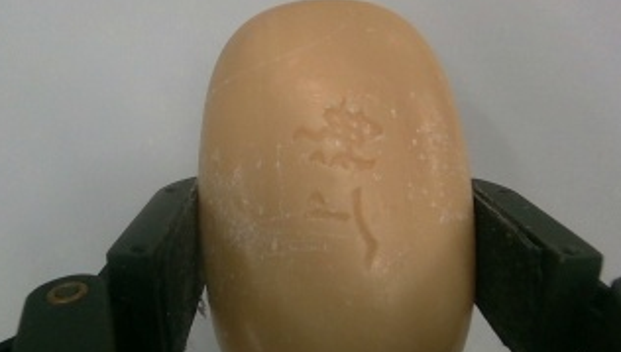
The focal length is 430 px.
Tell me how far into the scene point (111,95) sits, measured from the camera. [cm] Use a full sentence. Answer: The estimated depth of point (111,95) from the camera is 15.2 cm.
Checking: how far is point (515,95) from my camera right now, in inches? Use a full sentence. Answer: From the lens, point (515,95) is about 6.0 in away.
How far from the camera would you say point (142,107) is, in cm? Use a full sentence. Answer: The distance from the camera to point (142,107) is 15.1 cm.
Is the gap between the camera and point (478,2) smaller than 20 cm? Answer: yes
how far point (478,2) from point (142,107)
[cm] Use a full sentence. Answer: The distance from point (478,2) to point (142,107) is 12.8 cm.
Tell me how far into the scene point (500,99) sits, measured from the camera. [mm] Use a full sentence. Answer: Along the camera's viewing axis, point (500,99) is 152 mm out.
